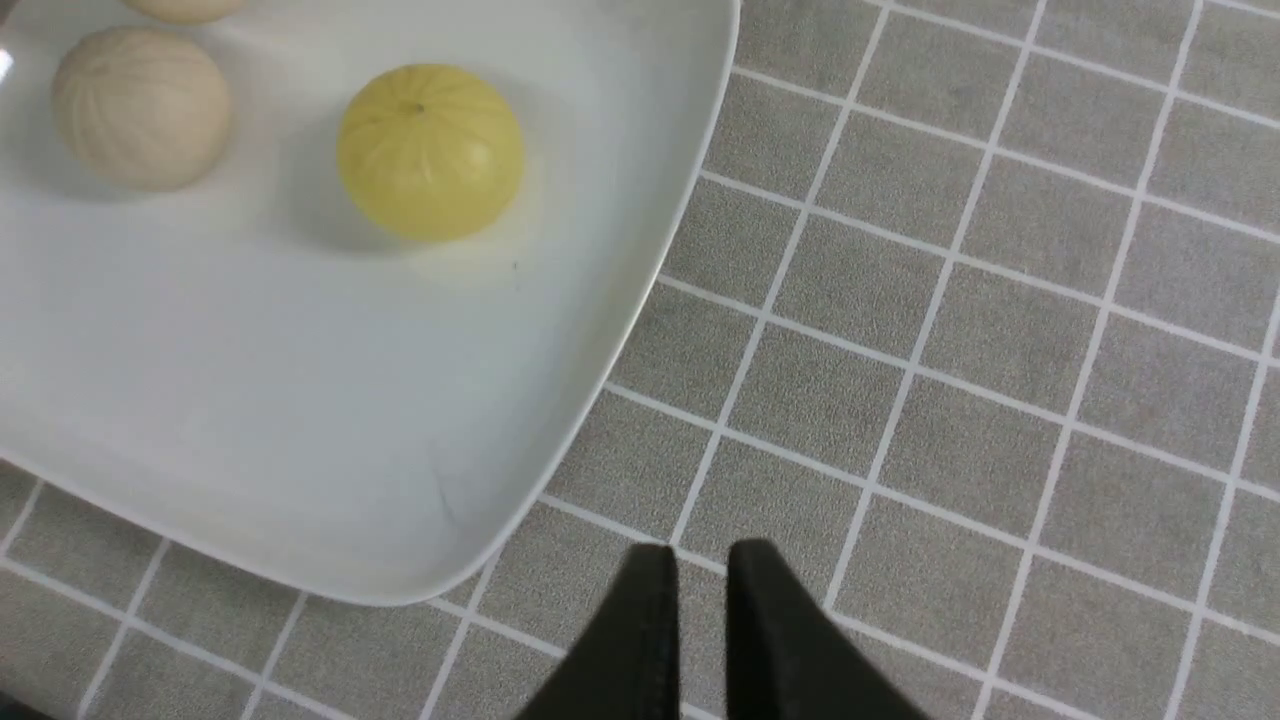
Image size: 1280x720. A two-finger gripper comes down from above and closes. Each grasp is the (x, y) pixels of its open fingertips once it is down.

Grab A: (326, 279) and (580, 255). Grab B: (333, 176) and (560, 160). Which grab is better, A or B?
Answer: B

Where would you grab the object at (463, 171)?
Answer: [[338, 237], [549, 112]]

